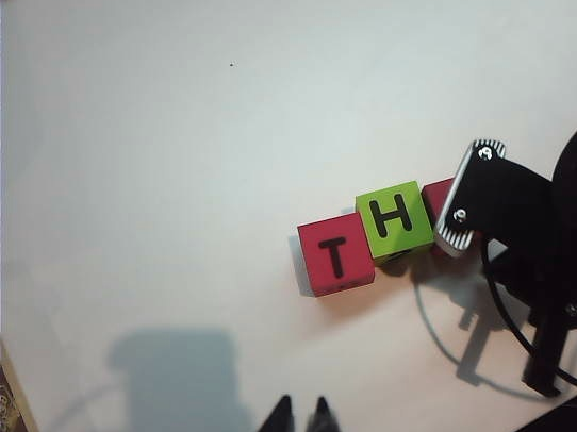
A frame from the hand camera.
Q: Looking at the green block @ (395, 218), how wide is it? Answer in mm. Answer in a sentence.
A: Measured across, the green block @ (395, 218) comes to 49 mm.
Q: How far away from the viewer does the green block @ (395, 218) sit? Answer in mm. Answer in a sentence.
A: The green block @ (395, 218) appears at a camera distance of 373 mm.
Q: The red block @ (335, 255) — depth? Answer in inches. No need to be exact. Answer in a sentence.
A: From the viewpoint of this photo, the red block @ (335, 255) is 14 in away.
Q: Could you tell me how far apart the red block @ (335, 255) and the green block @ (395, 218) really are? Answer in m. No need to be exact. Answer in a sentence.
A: The red block @ (335, 255) and the green block @ (395, 218) are 0.05 m apart.
